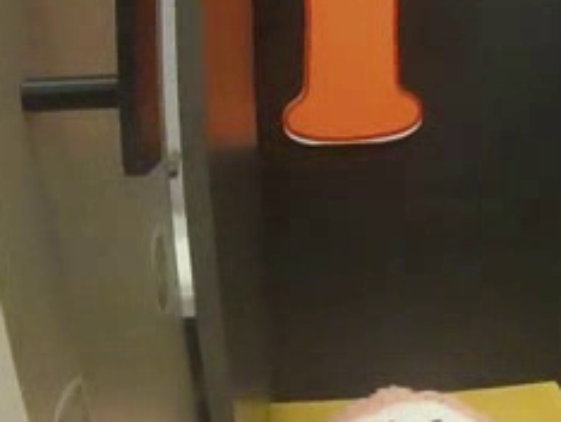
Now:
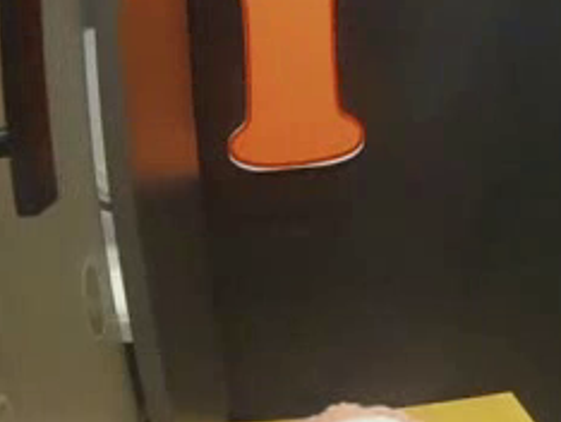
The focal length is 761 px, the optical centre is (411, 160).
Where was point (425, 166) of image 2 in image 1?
[483, 147]
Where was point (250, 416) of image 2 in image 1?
[296, 397]
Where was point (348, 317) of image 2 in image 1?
[397, 299]
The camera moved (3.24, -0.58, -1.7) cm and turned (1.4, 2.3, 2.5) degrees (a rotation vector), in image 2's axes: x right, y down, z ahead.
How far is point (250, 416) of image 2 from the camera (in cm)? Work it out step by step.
In image 1: (296, 397)
Lens distortion: too large to triangulate
Depth ≈ 89.1 cm
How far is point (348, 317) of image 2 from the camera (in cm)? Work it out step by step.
In image 1: (397, 299)
Lens distortion: too large to triangulate
Depth ≈ 90.3 cm
